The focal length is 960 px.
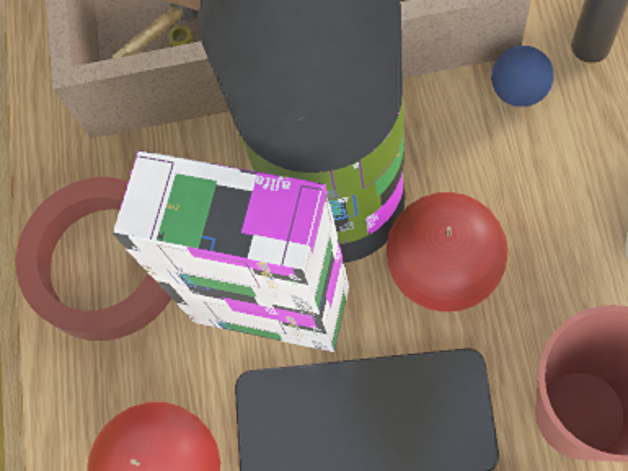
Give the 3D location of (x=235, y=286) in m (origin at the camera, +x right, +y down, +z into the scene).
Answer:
(-0.040, 0.026, 0.487)

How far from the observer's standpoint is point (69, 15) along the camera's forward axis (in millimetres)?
614

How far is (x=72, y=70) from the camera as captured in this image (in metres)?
0.595

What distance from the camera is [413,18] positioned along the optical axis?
584mm

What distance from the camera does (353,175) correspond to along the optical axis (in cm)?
48.4

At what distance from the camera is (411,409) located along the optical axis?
1.889ft

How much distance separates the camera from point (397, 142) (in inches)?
19.72

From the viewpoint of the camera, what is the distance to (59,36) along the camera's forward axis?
604mm

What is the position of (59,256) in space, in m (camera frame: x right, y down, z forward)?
(-0.170, 0.014, 0.638)

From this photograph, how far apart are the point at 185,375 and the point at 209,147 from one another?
156 mm

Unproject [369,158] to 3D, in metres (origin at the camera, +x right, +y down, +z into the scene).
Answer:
(0.028, -0.038, 0.477)

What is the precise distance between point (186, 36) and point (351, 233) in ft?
0.672

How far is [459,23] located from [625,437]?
26.6 cm

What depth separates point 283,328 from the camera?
56.4 cm

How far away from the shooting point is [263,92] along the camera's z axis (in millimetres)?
398
